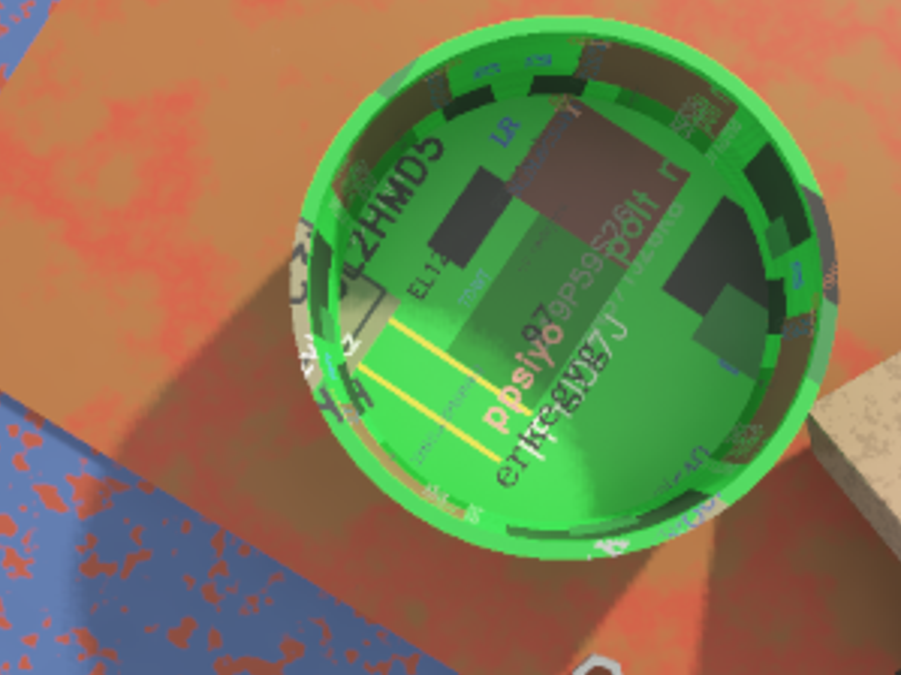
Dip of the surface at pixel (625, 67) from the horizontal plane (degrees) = 88
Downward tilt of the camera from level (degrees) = 85
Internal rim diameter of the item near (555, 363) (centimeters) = 9.4
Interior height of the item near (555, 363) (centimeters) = 3.7
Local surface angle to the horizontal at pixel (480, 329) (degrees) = 0
